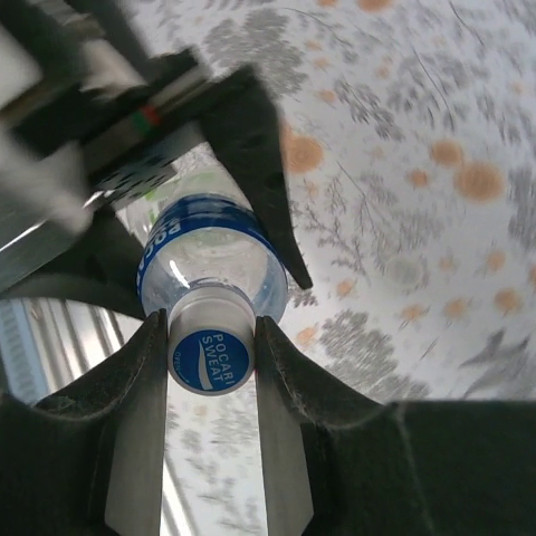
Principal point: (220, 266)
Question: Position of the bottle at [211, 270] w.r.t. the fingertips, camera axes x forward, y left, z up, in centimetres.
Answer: (2.0, 0.1, 1.7)

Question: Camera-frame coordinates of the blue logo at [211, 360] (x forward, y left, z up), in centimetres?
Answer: (13.9, 0.3, -3.0)

